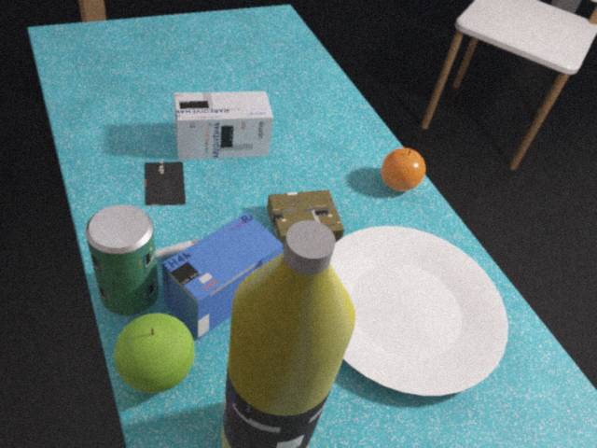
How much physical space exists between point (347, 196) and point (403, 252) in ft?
0.410

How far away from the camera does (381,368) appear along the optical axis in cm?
61.6

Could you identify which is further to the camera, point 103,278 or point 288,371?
point 103,278

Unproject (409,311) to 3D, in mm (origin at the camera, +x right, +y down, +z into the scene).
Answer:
(137, 108, 684)

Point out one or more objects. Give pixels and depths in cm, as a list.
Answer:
- bottle (285, 343): 35.7 cm

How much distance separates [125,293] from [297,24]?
0.732 metres

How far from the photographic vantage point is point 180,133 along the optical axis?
775 millimetres

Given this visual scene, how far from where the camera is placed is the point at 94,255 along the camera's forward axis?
1.826 feet

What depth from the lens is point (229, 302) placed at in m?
0.622

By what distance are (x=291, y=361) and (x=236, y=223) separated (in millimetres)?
303

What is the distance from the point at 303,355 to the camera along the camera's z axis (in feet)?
1.181

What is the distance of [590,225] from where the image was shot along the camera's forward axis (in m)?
2.009

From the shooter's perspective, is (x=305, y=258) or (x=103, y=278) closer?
(x=305, y=258)

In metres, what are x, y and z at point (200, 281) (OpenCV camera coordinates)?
(-0.103, 0.060, 0.582)

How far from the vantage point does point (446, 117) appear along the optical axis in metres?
2.337

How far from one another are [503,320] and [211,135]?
0.460 metres

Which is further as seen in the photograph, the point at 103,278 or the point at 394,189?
the point at 394,189

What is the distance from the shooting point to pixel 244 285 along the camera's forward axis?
0.386 metres
